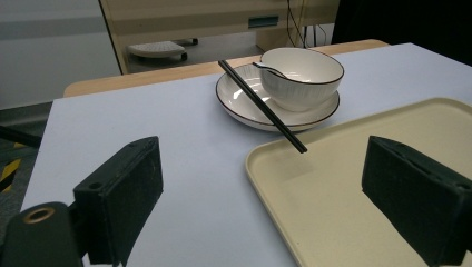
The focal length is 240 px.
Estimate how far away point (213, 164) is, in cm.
28.5
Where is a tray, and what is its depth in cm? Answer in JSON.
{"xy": [338, 233], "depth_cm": 22.0}
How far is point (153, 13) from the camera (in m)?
1.23
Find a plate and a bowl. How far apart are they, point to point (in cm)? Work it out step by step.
Plate: pixel (239, 107), depth ~ 36.0 cm
Bowl: pixel (298, 91), depth ~ 30.1 cm
Gap across the image ~ 7.4 cm
Depth gap = 36.0 - 30.1 = 5.9 cm
Straight-line distance = sqrt(gap across the image**2 + depth gap**2) = sqrt(7.4**2 + 5.9**2) = 9.5 cm
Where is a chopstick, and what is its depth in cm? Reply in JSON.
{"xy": [292, 137], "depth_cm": 26.7}
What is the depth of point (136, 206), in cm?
7.5
